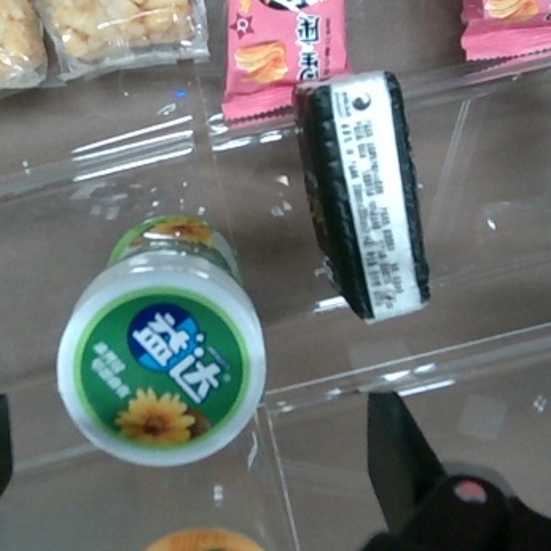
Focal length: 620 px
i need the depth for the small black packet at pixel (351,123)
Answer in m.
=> 0.179 m
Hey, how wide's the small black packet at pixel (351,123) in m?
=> 0.034 m
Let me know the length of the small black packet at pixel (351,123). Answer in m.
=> 0.075 m
